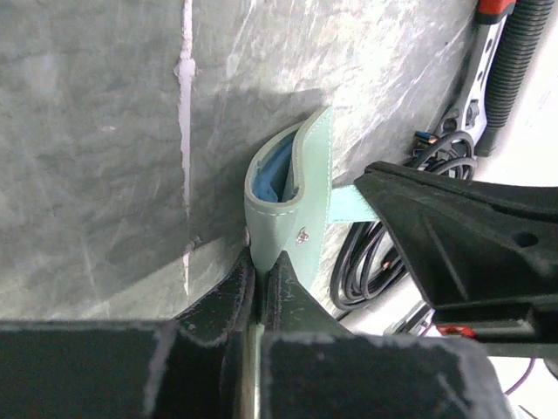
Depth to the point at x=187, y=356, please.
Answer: 0.040 meters
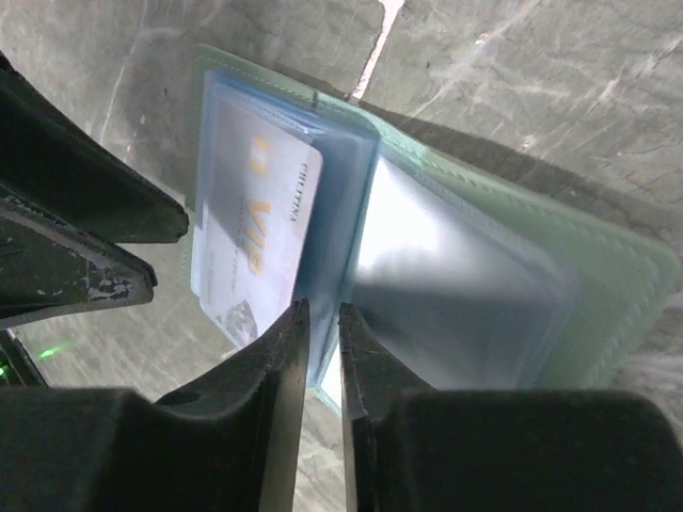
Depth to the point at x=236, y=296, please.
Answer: 0.171 meters
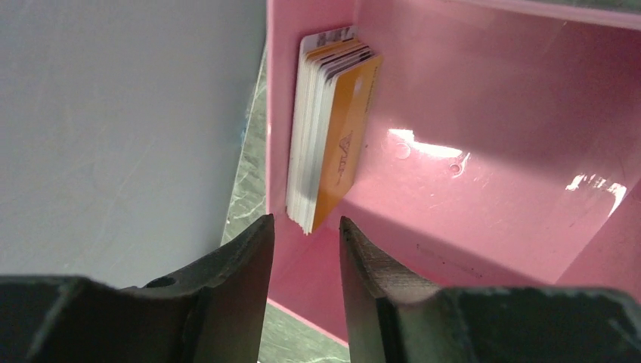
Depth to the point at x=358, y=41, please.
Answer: 0.165 meters
